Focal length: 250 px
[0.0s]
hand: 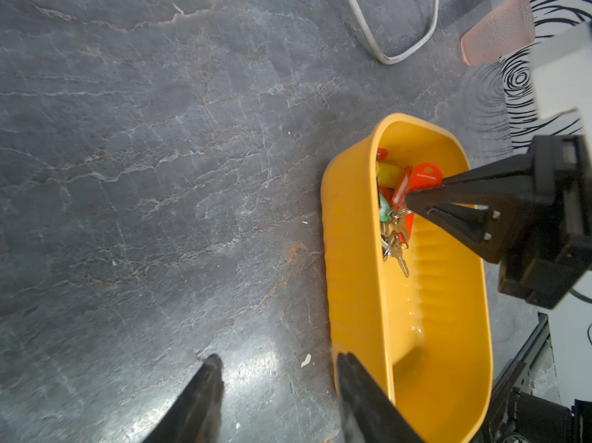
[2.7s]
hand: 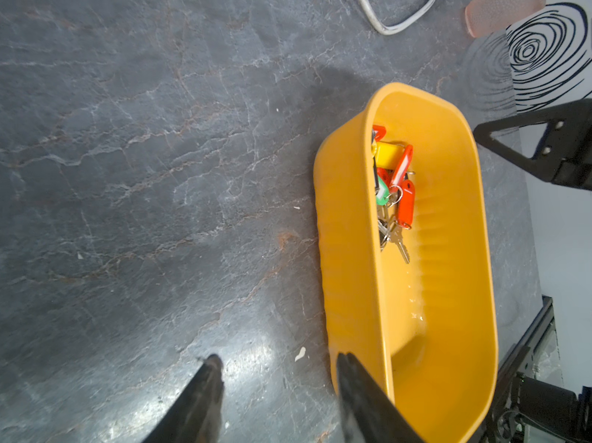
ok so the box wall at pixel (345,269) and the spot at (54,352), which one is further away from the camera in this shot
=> box wall at pixel (345,269)
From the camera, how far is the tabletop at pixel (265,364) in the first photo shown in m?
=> 0.178
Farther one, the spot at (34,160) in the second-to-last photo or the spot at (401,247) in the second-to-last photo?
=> spot at (401,247) in the second-to-last photo
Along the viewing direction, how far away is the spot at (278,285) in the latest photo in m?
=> 0.181
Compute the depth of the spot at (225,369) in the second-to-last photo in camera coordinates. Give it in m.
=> 0.160
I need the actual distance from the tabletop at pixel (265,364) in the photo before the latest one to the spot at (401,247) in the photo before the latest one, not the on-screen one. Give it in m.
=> 0.189
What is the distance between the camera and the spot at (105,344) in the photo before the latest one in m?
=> 0.123
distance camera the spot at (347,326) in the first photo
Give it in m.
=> 0.192
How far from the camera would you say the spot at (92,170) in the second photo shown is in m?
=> 0.120
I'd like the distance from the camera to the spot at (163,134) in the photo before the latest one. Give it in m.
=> 0.150
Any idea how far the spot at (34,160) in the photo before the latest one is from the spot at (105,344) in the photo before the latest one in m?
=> 0.094
